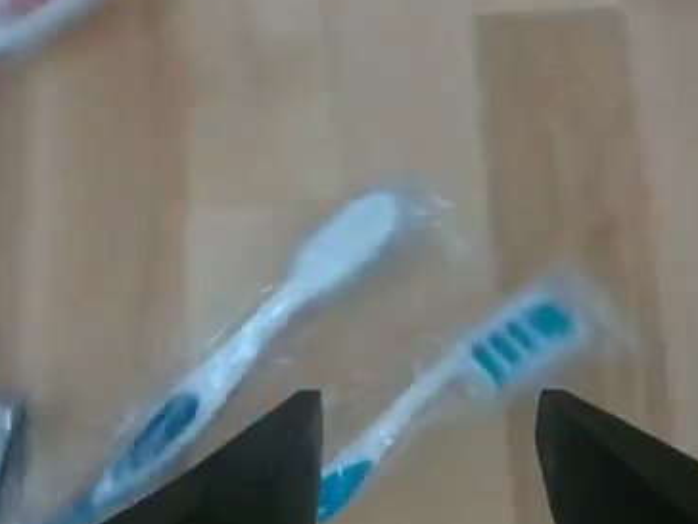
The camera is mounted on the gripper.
Input: How far ahead of the fingertips is the blue-bristled toothbrush at 486,357, measured along the gripper's pointing direction in cm? Roughly is fine. Leave out the unit.
Output: 6
Input: Should you shift left or right to be lined up with the blue-bristled toothbrush at 486,357?
Output: right
